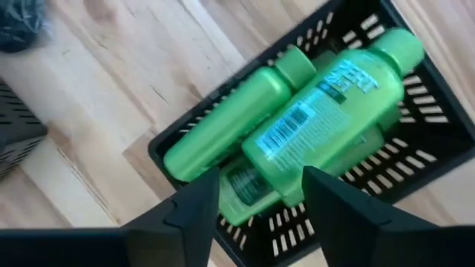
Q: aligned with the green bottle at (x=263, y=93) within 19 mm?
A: No
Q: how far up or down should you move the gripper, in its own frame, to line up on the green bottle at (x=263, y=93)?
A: 0.032 m up
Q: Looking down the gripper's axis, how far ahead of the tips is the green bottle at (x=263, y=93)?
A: 0.023 m
